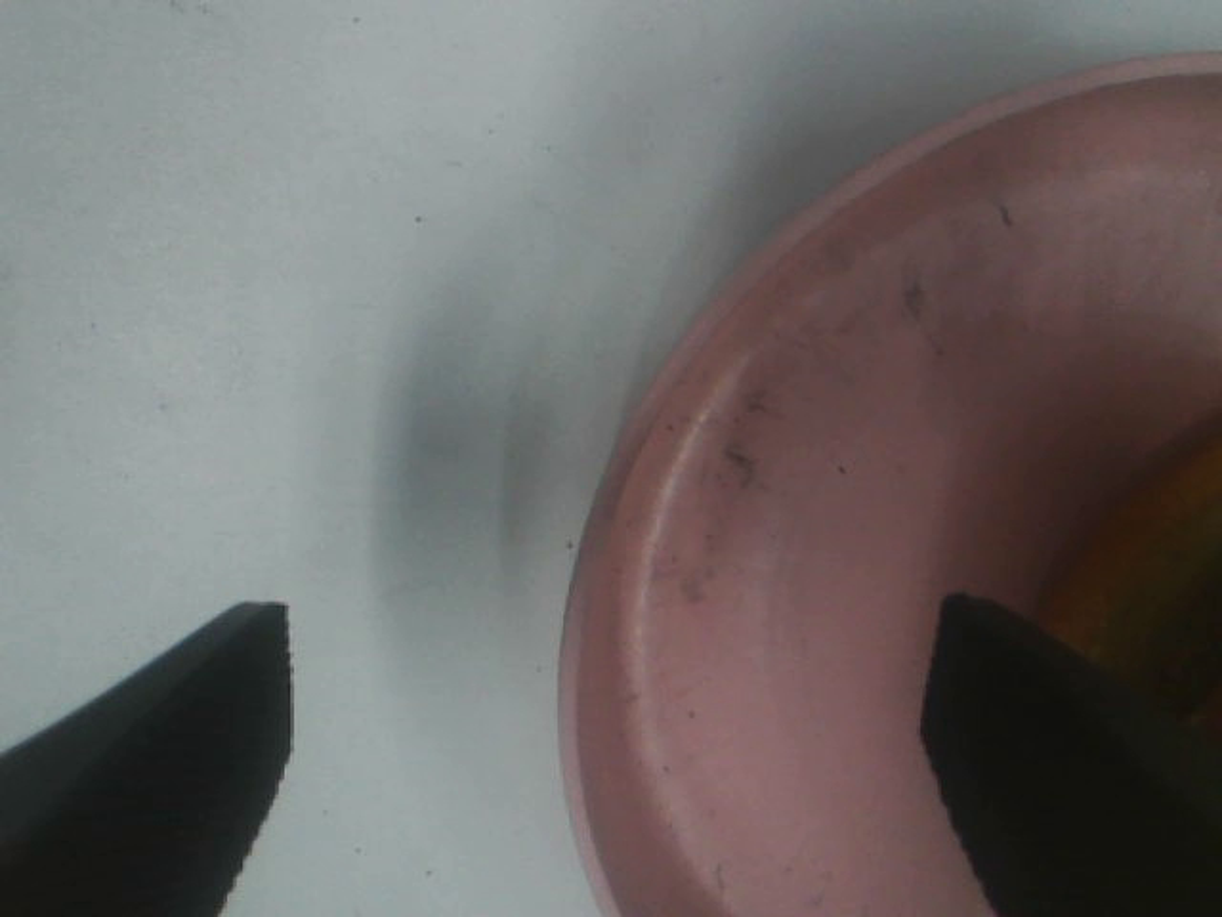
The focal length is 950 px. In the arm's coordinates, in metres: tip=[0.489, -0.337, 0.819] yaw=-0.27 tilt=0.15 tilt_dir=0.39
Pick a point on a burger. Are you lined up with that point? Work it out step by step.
Burger: at (1154, 535)
Where the gripper would land: (567, 502)
Gap right in the image ≈ 0.097 m
Gap up in the image ≈ 0.002 m
Image right, in the arm's axes = (cos(yaw), sin(yaw)) = (cos(-0.27), sin(-0.27)) = (0.964, -0.267)
Image up, in the arm's axes = (-sin(yaw), cos(yaw)) = (0.267, 0.964)
Move = gap right × image right + gap up × image up = 0.097 × (0.964, -0.267) + 0.002 × (0.267, 0.964) = (0.094, -0.024) m
New position = tip + move = (0.489, -0.337) + (0.094, -0.024) = (0.583, -0.361) m
Distance to move = √(0.094² + (-0.024)²) = 0.097 m
Lined up (within 0.02 m)? 0.097 ≥ 0.02, so no
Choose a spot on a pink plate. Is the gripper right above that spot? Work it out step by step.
Pink plate: at (802, 574)
Where the gripper would land: (567, 502)
Gap right in the image ≈ 0.042 m
Gap up in the image ≈ -0.010 m
Image right, in the arm's axes = (cos(yaw), sin(yaw)) = (cos(-0.27), sin(-0.27)) = (0.964, -0.267)
Image up, in the arm's axes = (-sin(yaw), cos(yaw)) = (0.267, 0.964)
Move = gap right × image right + gap up × image up = 0.042 × (0.964, -0.267) + (-0.010) × (0.267, 0.964) = (0.038, -0.021) m
New position = tip + move = (0.489, -0.337) + (0.038, -0.021) = (0.527, -0.358) m
Distance to move = √(0.038² + (-0.021)²) = 0.043 m
Lined up (within 0.02 m)? 0.043 ≥ 0.02, so no
